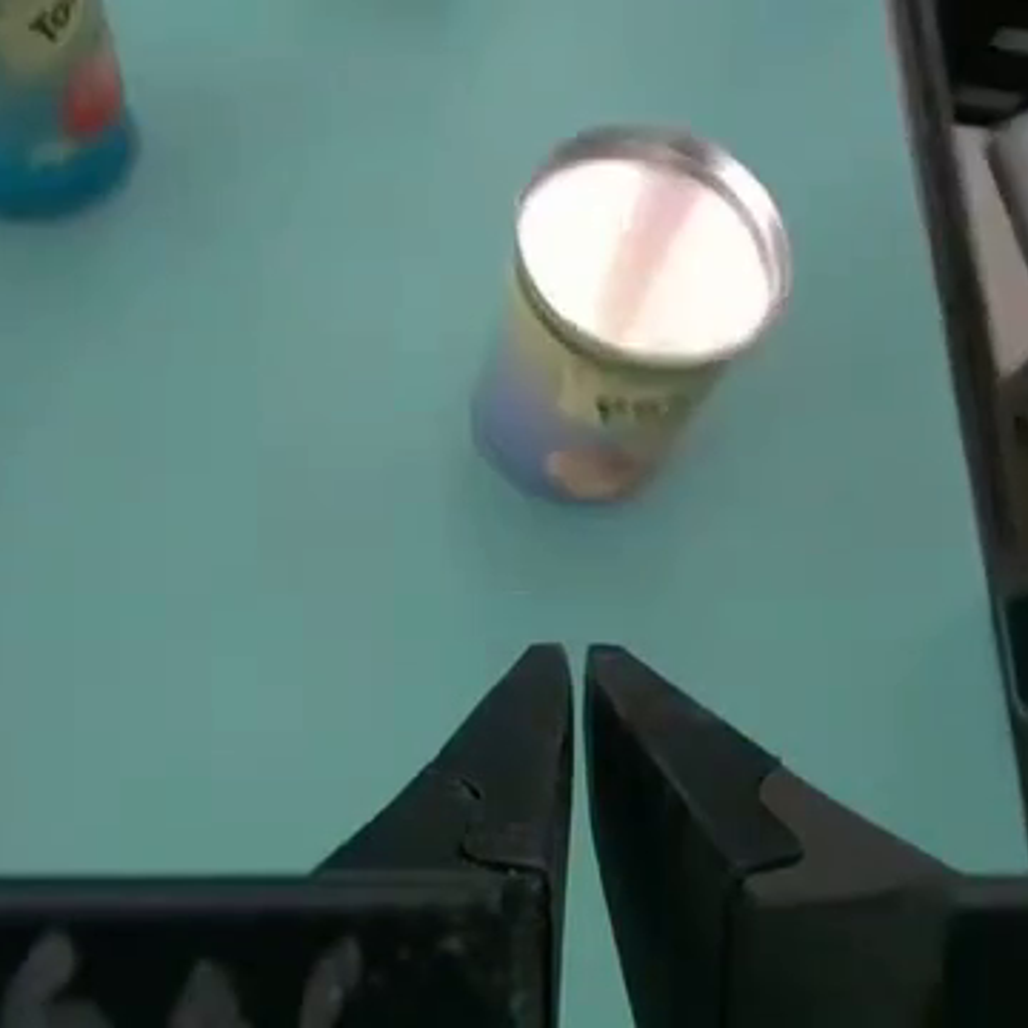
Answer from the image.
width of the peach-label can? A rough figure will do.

about 0.06 m

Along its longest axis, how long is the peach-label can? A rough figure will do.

about 0.11 m

